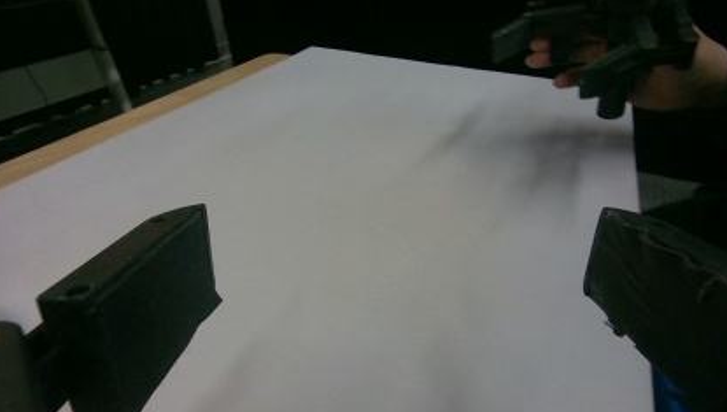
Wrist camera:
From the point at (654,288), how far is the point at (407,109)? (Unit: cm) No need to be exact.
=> ~42cm
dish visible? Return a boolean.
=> False
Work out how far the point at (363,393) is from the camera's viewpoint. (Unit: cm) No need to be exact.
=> ~19cm
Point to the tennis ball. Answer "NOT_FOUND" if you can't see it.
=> NOT_FOUND
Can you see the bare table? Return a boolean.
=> True
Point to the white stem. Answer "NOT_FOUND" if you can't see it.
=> NOT_FOUND
